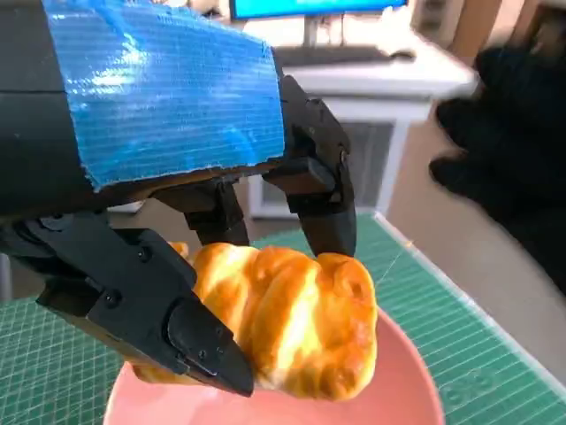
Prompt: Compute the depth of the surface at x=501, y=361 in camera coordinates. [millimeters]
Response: Approximately 323 millimeters.

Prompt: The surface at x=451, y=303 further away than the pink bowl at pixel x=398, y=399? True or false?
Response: True.

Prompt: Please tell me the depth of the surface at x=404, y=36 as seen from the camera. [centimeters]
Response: Approximately 120.1 centimeters.

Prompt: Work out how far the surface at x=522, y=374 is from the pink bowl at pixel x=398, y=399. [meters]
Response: Approximately 0.164 meters.

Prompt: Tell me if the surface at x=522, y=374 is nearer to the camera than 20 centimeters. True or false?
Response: False.

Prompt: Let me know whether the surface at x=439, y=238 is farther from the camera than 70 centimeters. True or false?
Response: True.

